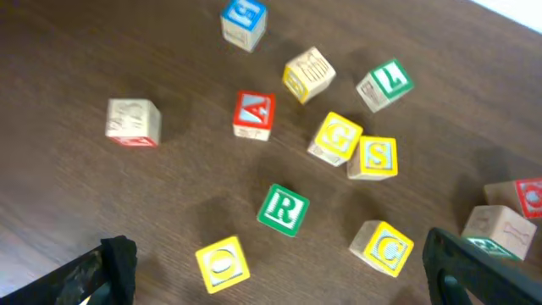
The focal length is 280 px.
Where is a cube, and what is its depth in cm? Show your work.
Position in the image: (309, 72)
Endpoints: (288, 89), (326, 60)
Span in pixels = √((326 - 288)² + (89 - 60)²) = 48 px
Physical span ≈ 4.2 cm
Depth = focal length × physical span / span in pixels = 280 × 4.2 / 48 = 24.5 cm
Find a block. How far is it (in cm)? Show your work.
Position in the image: (221, 257)
Endpoints: (202, 272), (243, 256)
Span in pixels = √((243 - 202)² + (272 - 256)²) = 44 px
Physical span ≈ 3.1 cm
Depth = focal length × physical span / span in pixels = 280 × 3.1 / 44 = 19.7 cm
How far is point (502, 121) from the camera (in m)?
0.270
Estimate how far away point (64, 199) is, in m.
0.222
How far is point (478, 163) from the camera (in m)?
0.257
